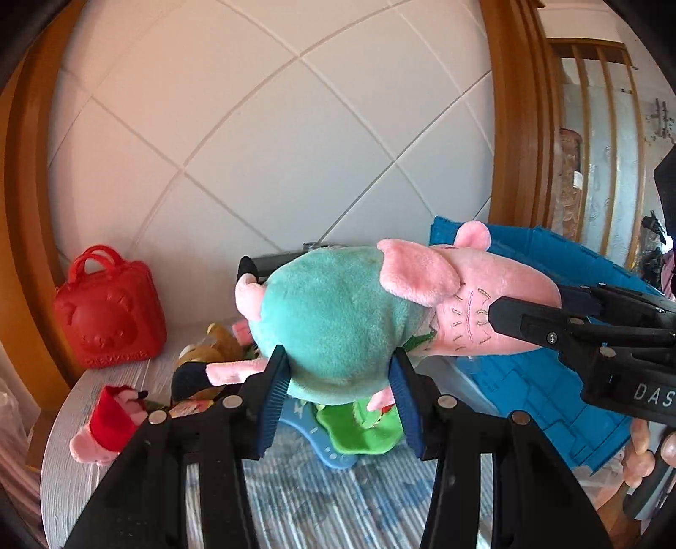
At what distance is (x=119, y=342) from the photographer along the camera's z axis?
1.370 ft

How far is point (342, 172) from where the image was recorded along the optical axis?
641 millimetres

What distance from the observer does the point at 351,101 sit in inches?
22.15

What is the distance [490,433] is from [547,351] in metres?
0.291

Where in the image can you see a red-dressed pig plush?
(108,427)

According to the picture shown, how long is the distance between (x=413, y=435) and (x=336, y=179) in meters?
0.658

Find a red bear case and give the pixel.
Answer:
(108, 313)

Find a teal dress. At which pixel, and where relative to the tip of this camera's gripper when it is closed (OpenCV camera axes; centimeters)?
[338, 321], offset (0.1, -2.0, -2.2)

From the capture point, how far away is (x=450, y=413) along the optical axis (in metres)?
0.071

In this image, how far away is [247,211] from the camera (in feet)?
1.948

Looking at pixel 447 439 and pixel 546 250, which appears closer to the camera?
pixel 447 439

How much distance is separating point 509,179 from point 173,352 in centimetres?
117.7

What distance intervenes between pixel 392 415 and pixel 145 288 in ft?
1.810

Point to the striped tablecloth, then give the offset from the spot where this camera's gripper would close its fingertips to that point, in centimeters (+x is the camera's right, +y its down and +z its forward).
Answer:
(330, 507), offset (-0.9, 26.5, 12.6)

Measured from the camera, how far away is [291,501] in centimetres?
26.2

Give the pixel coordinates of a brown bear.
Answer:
(211, 342)

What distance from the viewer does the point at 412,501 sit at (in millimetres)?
256

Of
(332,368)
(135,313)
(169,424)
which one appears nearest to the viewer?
(169,424)

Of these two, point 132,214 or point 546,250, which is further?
point 546,250

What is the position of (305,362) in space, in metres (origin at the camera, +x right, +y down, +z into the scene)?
(-0.013, 0.033, 0.109)

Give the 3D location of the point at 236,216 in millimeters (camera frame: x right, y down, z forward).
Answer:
(-245, -169, 588)

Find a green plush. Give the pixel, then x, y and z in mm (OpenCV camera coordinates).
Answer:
(359, 427), at (37, 230, 378)

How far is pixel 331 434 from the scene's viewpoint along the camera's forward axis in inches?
14.39
